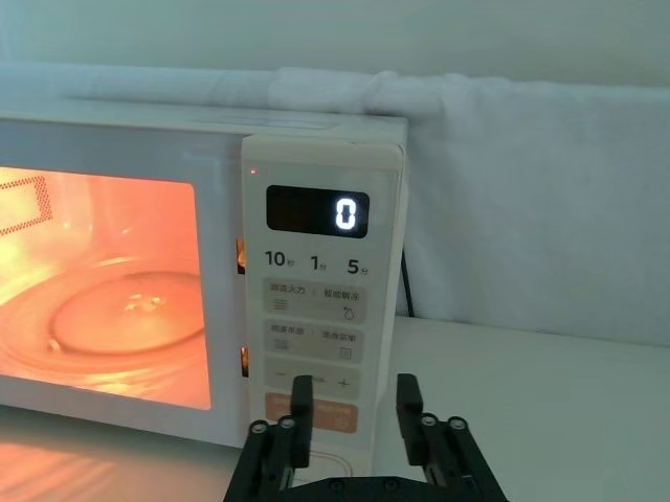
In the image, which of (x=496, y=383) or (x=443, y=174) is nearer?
(x=496, y=383)

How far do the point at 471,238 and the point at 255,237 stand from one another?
0.350 meters

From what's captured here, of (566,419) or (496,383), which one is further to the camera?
(496,383)

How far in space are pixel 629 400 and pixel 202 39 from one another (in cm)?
66.7

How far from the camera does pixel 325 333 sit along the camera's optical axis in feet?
0.776

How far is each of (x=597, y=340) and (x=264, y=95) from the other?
0.512 meters

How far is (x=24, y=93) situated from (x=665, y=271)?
2.622ft

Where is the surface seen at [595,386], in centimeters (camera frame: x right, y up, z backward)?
(28.1, -14.3, -44.0)

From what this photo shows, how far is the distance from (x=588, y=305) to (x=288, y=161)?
0.471 metres

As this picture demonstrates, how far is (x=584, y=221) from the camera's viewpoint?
473 millimetres

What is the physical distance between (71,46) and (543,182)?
0.656 metres

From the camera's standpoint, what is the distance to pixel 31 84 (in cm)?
50.6

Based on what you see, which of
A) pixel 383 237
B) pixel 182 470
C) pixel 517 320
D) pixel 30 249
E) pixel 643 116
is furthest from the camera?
pixel 517 320

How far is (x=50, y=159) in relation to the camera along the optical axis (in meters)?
0.227

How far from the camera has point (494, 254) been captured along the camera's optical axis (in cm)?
50.5

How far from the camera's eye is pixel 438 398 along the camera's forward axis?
411 millimetres

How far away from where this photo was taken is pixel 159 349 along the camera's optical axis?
1.267 feet

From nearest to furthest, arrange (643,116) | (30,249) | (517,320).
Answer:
(643,116), (30,249), (517,320)

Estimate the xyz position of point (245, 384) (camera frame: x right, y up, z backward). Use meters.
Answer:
(-0.056, -0.083, -0.262)

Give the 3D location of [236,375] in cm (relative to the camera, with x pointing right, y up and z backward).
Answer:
(-6.2, -7.8, -26.1)

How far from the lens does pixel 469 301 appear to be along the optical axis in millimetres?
536

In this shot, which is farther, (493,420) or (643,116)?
(643,116)

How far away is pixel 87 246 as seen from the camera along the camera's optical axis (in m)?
0.552
